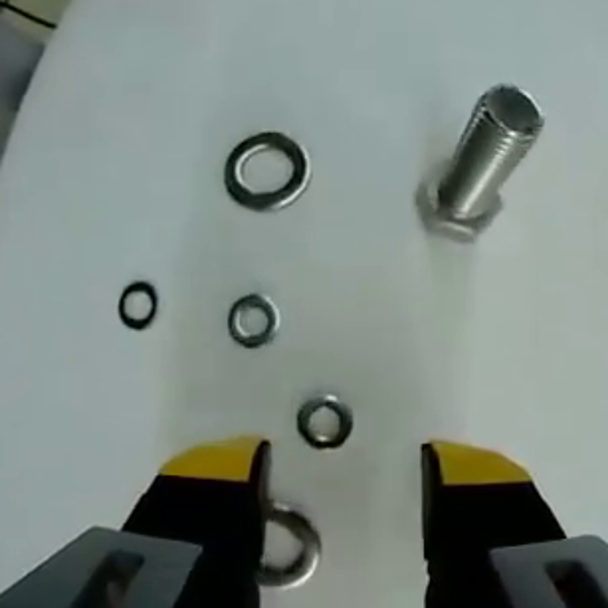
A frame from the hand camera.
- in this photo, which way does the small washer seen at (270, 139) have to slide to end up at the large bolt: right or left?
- Right
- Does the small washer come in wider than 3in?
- No
